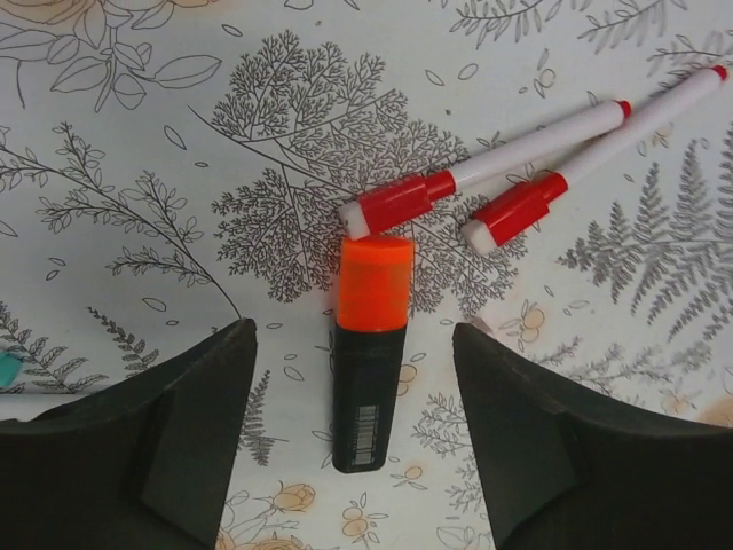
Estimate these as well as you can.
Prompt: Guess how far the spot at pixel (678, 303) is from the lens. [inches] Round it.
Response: The depth is 8 inches.

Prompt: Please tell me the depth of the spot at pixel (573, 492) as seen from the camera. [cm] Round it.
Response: It's 7 centimetres away.

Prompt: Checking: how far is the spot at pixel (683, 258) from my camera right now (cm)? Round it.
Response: Looks like 20 centimetres.

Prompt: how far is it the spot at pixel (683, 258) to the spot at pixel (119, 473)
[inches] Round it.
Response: Looks like 9 inches.

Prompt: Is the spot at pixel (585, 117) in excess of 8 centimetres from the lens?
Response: yes

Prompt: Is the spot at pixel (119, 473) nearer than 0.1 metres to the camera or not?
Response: yes

